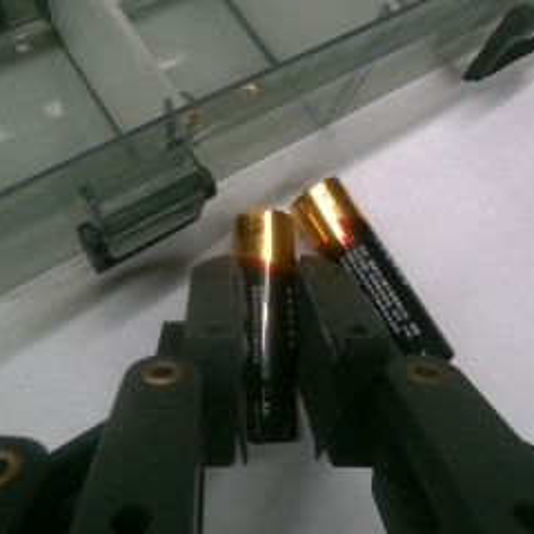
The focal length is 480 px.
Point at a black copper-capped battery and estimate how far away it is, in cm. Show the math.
Location: (263, 234)
Edges: (263, 209), (269, 441)
Size in the image = √((269 − 263)² + (441 − 209)²) = 232 px
True size ≈ 4.2 cm
Depth = focal length × true size / size in the image = 480 × 4.2 / 232 = 8.7 cm
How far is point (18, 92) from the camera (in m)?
0.121
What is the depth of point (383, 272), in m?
0.110
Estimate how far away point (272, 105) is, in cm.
9.4
